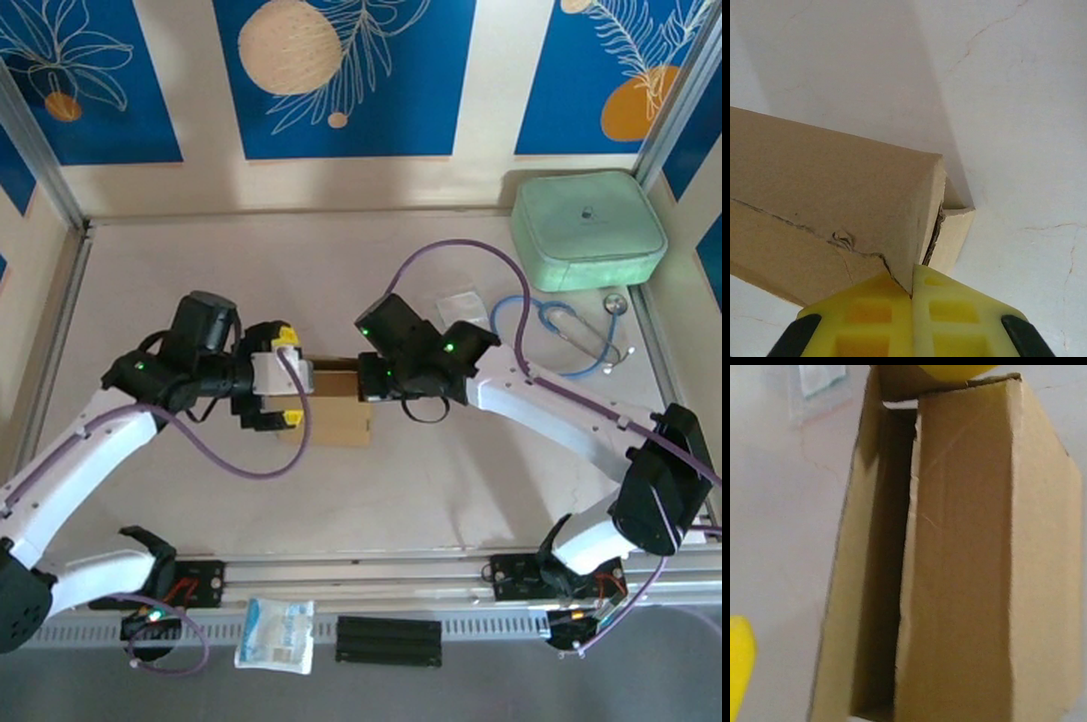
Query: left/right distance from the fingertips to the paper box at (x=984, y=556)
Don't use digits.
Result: right by nineteen millimetres
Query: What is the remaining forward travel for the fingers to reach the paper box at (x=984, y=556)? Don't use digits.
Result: forty-five millimetres
